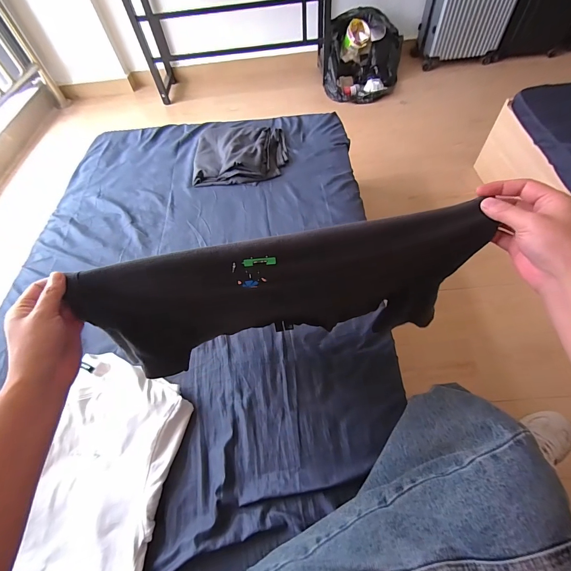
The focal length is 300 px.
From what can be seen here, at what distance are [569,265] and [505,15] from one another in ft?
6.777

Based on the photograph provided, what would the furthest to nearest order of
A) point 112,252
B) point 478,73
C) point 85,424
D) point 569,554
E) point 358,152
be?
point 478,73
point 358,152
point 112,252
point 85,424
point 569,554

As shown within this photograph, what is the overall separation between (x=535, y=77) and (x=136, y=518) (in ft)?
7.689

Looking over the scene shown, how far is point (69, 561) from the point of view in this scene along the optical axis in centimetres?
49.1

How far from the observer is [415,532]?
0.314 meters

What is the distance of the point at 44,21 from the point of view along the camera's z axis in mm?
1753

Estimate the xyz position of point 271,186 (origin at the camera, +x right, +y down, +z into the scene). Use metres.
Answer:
(-0.045, -0.312, 0.950)

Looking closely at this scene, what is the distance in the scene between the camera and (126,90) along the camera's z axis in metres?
2.118

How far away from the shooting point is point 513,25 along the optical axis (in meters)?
1.571

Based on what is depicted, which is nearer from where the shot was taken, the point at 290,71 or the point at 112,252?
the point at 112,252

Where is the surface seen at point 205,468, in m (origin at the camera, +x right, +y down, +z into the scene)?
(-0.149, 0.343, 0.564)

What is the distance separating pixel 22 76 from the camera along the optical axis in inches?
67.91

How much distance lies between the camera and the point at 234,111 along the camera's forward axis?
180.3 centimetres

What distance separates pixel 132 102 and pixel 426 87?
1816mm

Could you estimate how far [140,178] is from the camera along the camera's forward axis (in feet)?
3.329

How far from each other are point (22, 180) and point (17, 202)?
12.3cm

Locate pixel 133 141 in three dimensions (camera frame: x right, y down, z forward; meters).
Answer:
(-0.574, -0.542, 1.137)

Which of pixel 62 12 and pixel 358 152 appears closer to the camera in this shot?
pixel 358 152

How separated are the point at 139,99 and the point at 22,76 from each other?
0.600m

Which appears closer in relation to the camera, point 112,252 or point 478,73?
point 112,252

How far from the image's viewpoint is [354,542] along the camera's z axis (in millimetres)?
344

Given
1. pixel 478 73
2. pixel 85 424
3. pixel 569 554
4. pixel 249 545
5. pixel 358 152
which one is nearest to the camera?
pixel 569 554

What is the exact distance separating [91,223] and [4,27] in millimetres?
1674
